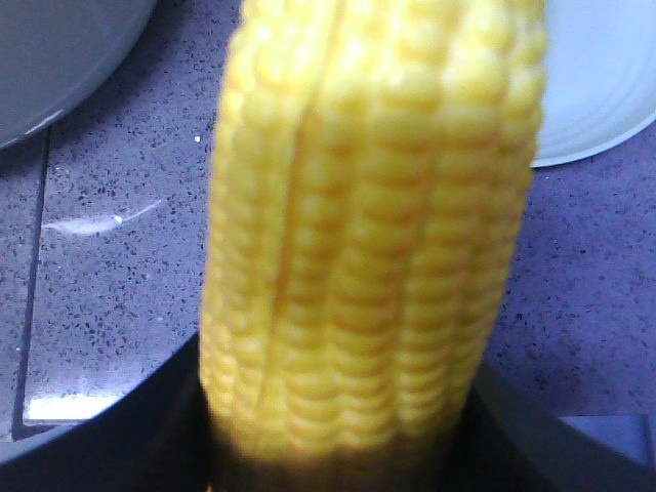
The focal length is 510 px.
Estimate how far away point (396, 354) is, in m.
0.074
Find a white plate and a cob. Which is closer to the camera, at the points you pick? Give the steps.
White plate: at (600, 97), depth ≈ 25.3 cm
Cob: at (379, 120), depth ≈ 6.1 cm
Comparison: 6.1 < 25.3
Closer to the camera: cob
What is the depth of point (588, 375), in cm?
22.8
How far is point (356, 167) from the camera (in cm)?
6.3
